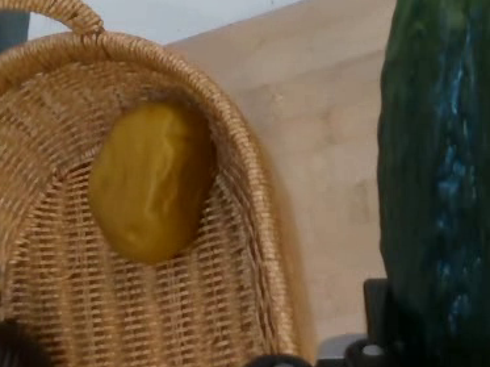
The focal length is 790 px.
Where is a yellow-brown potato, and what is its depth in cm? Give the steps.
Position in the image: (151, 179)
Endpoints: (126, 257), (175, 104)
Size in the image = sqrt((175 - 126)**2 + (257 - 104)**2) = 161 px
Actual size ~ 8.9 cm
Distance from the camera = focal length * actual size / size in the image = 790 * 8.9 / 161 = 43.7 cm
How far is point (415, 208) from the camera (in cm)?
15.0
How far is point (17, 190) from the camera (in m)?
0.51
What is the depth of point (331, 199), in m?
0.45
